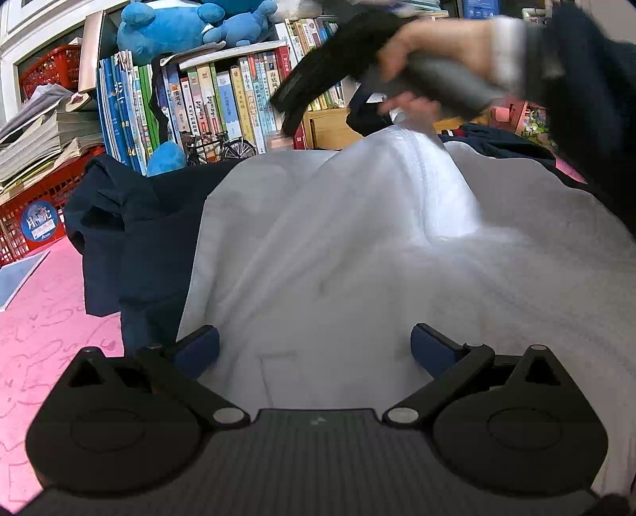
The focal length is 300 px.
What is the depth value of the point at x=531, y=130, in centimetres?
That's 47.0 centimetres.
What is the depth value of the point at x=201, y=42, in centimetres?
That's 39.8 centimetres.
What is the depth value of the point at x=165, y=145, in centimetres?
That's 40.9 centimetres.
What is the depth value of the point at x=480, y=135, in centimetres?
That's 45.7 centimetres.
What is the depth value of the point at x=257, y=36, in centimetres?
That's 42.9 centimetres.
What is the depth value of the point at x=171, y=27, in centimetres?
That's 34.3 centimetres.
